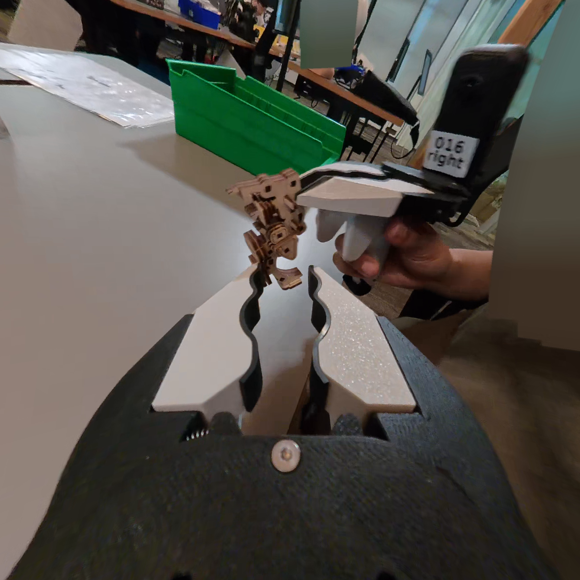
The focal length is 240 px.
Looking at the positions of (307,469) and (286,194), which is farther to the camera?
(286,194)

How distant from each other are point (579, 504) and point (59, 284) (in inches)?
14.04

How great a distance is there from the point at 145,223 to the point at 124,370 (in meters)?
0.174

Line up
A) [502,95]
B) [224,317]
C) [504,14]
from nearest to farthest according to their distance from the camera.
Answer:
[224,317] → [502,95] → [504,14]

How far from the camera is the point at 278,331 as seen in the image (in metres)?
0.241

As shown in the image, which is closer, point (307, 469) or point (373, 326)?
point (307, 469)

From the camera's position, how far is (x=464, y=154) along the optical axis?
0.196m

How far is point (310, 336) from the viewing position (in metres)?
0.251

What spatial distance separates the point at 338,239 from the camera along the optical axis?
0.228m

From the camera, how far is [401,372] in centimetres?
7.2

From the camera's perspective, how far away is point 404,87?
173.35 inches

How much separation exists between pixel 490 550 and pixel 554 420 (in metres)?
0.171

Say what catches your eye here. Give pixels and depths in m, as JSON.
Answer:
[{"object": "green bin", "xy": [251, 119], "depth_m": 0.389}, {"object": "wooden model", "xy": [273, 226], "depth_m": 0.139}, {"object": "grey table", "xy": [94, 219], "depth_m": 0.254}]

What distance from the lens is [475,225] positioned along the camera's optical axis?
11.337 ft

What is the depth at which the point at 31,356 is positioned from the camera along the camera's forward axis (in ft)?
0.527

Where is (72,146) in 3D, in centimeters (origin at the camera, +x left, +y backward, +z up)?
(28.8, -32.2, 18.9)

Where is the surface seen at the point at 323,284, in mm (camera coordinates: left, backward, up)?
(-16, -114, 2)

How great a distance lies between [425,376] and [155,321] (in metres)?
0.204
